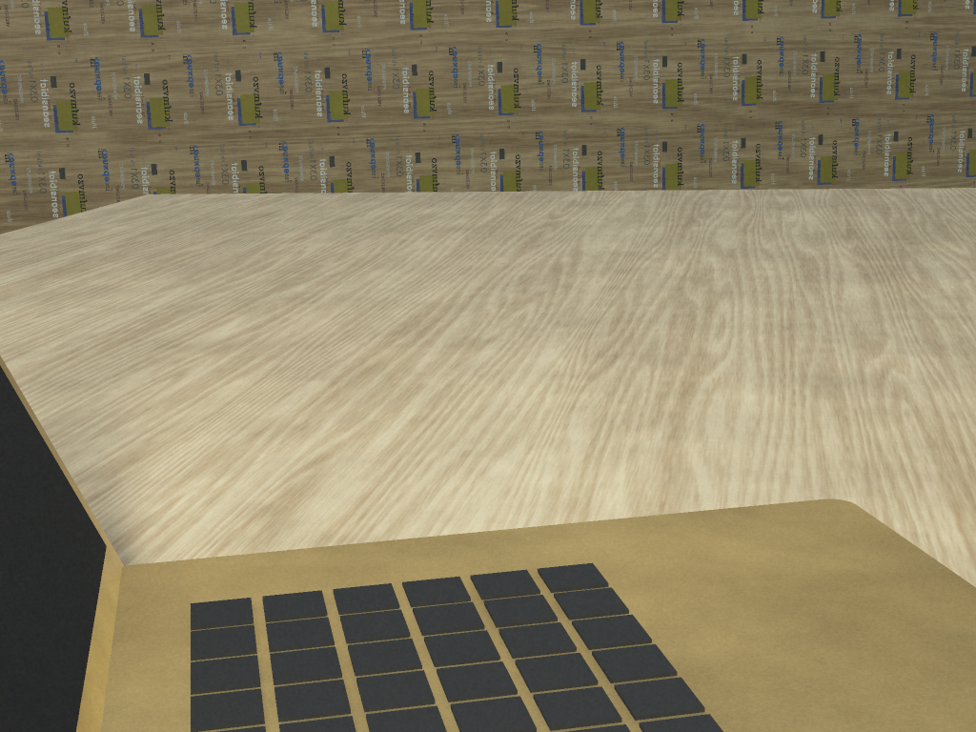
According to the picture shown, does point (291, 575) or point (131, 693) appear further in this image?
point (291, 575)

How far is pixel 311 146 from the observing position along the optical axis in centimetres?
311.5

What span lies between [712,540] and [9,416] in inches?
7.86

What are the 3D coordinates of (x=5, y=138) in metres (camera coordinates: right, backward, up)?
(-1.004, -2.988, 0.473)

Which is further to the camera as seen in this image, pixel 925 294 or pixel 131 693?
pixel 925 294

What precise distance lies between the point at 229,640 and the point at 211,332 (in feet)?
1.526

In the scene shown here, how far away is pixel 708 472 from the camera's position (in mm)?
526

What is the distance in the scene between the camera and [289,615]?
1.224 ft

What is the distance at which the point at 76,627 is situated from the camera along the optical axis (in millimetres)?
335

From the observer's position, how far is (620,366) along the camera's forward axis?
0.696 meters

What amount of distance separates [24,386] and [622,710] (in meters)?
0.455

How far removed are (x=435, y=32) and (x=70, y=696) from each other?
2.920m

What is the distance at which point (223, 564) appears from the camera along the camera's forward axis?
413 millimetres

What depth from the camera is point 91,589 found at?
365mm

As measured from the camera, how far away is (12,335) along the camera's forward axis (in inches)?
32.07

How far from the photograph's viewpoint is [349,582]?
0.397 m

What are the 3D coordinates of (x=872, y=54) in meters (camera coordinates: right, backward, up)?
(0.889, -3.321, 0.719)

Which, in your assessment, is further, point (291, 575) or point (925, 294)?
point (925, 294)

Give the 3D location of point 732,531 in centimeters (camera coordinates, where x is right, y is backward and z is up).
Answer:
(7.3, -42.9, -4.9)

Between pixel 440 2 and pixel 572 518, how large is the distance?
108.51 inches

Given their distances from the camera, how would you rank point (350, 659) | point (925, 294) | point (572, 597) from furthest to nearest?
point (925, 294), point (572, 597), point (350, 659)

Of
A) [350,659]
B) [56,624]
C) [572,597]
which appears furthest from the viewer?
[572,597]

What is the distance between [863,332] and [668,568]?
0.393 metres
